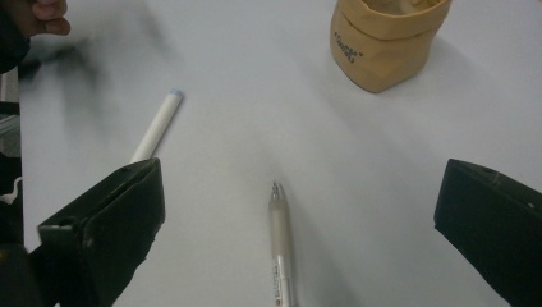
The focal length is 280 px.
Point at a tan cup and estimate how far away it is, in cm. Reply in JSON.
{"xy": [385, 30], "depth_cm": 18.2}
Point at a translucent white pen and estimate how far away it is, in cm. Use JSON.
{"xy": [281, 244], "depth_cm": 18.9}
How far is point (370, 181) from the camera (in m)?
0.204
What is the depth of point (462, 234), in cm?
7.7
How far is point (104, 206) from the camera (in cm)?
6.2
